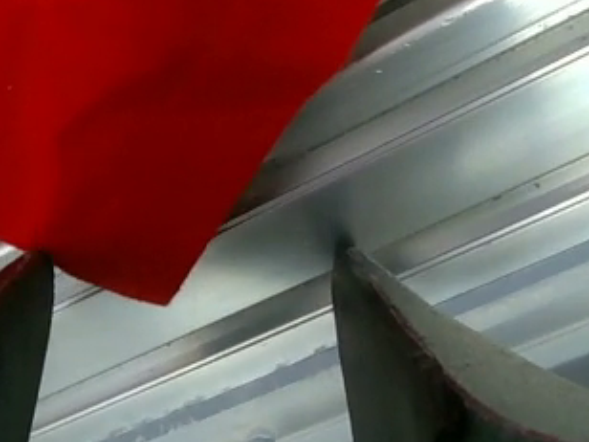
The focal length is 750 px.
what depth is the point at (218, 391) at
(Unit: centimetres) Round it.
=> about 17 cm
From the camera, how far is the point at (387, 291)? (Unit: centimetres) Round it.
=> about 12 cm
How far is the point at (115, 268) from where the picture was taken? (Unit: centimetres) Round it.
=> about 15 cm
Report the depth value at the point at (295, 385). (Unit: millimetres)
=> about 172 mm
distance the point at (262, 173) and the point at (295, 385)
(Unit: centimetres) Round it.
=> about 6 cm
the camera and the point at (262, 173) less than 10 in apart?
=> yes
